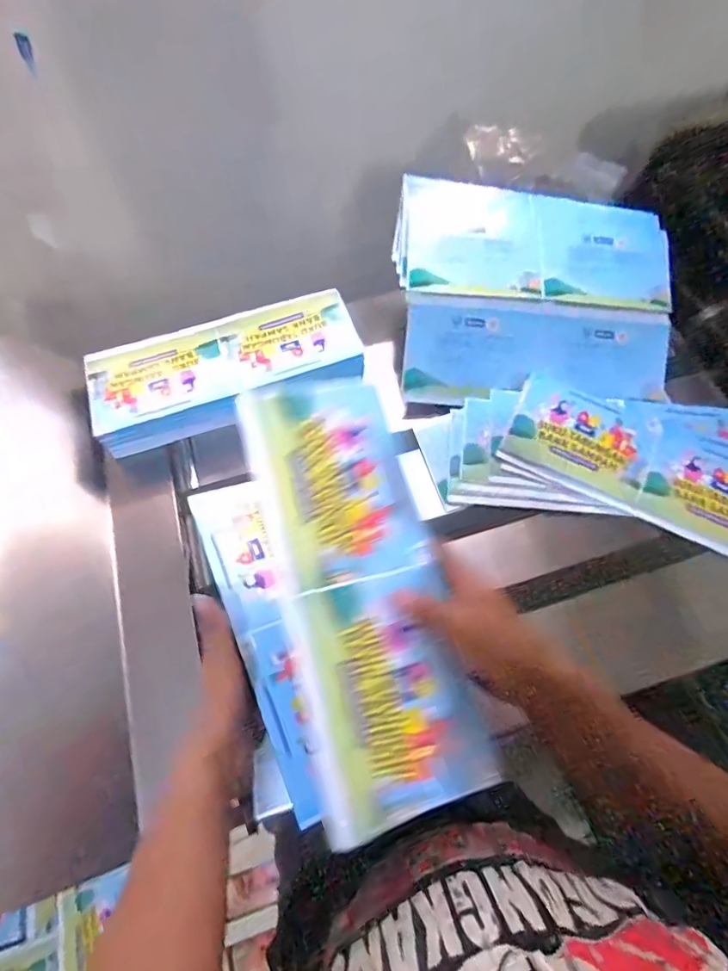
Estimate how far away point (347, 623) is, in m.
0.36
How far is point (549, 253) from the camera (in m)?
0.57
